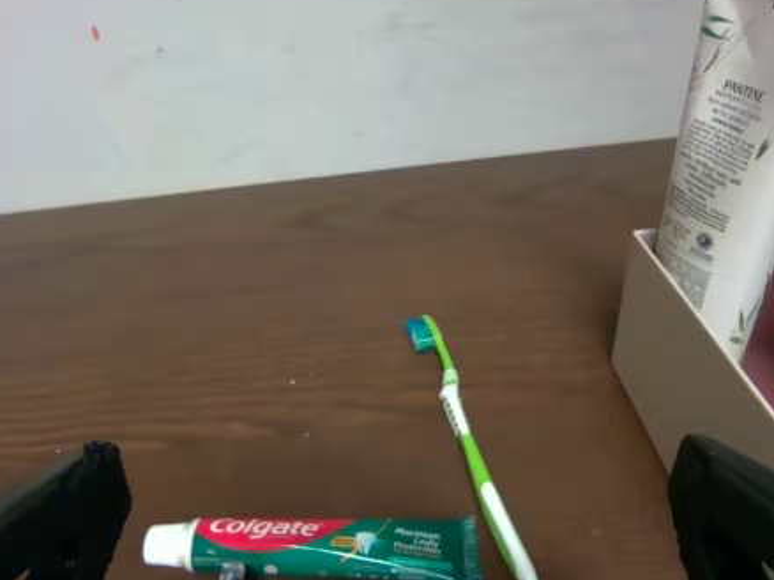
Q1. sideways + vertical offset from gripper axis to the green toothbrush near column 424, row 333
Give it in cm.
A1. right 2.6 cm / down 13.3 cm

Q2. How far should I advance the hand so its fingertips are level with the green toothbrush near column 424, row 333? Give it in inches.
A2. 9.7 in

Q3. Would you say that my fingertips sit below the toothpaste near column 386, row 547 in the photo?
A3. no

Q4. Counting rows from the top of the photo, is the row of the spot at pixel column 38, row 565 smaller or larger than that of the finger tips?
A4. larger

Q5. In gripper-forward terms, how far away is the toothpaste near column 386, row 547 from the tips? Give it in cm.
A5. 9.5 cm

